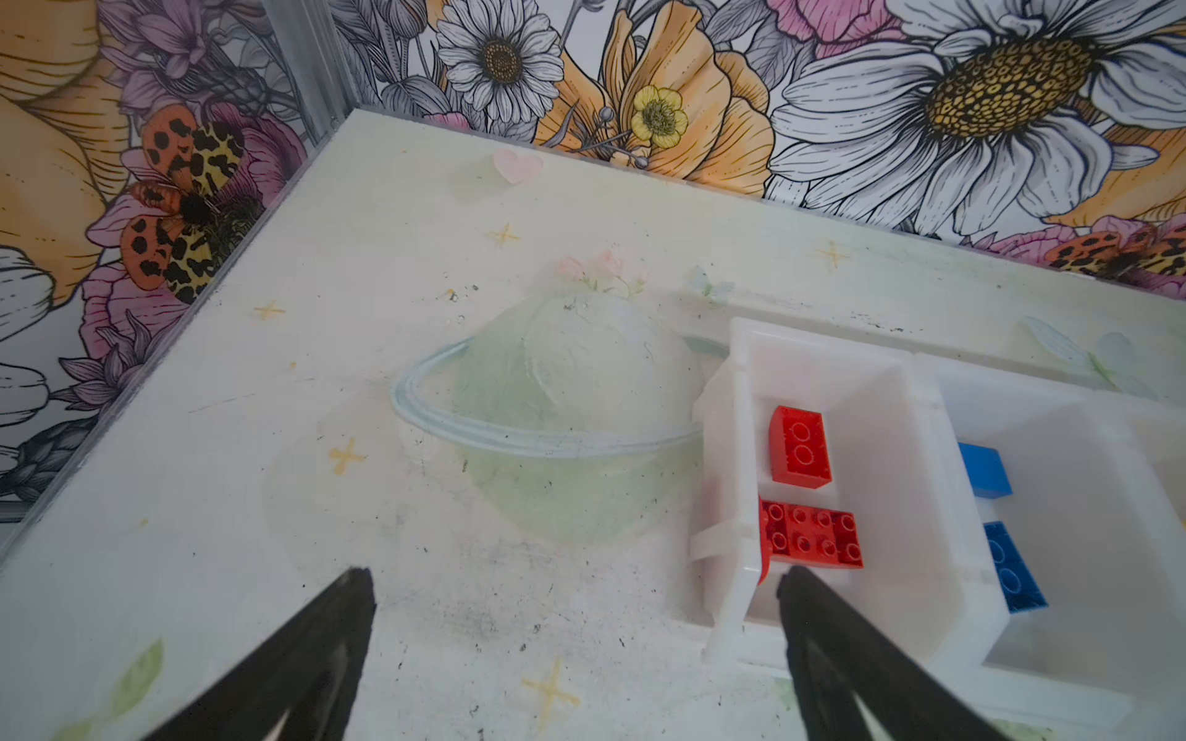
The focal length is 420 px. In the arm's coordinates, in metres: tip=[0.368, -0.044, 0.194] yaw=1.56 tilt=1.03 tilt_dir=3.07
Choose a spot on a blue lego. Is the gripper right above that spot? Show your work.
Blue lego: at (982, 459)
Where the gripper would land: (544, 621)
Error right in the image ≈ 0.321 m
Error up in the image ≈ 0.093 m
Image right, in the arm's axes = (cos(yaw), sin(yaw)) = (cos(1.56), sin(1.56)) = (0.011, 1.000)
Image up, in the arm's axes = (-sin(yaw), cos(yaw)) = (-1.000, 0.011)
Move = error right × image right + error up × image up = 0.321 × (0.011, 1.000) + 0.093 × (-1.000, 0.011) = (-0.089, 0.322) m
New position = tip + move = (0.368, -0.044) + (-0.089, 0.322) = (0.279, 0.278) m
Length of the move = √((-0.089)² + 0.322²) = 0.334 m
Lined up (within 0.02 m)? 0.334 ≥ 0.02, so no
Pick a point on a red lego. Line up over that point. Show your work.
Red lego: at (800, 467)
Where the gripper would land: (544, 621)
Error right in the image ≈ 0.174 m
Error up in the image ≈ 0.084 m
Image right, in the arm's axes = (cos(yaw), sin(yaw)) = (cos(1.56), sin(1.56)) = (0.011, 1.000)
Image up, in the arm's axes = (-sin(yaw), cos(yaw)) = (-1.000, 0.011)
Move = error right × image right + error up × image up = 0.174 × (0.011, 1.000) + 0.084 × (-1.000, 0.011) = (-0.082, 0.175) m
New position = tip + move = (0.368, -0.044) + (-0.082, 0.175) = (0.286, 0.131) m
Length of the move = √((-0.082)² + 0.175²) = 0.193 m
Lined up before the move (within 0.02 m)? 0.193 ≥ 0.02, so no
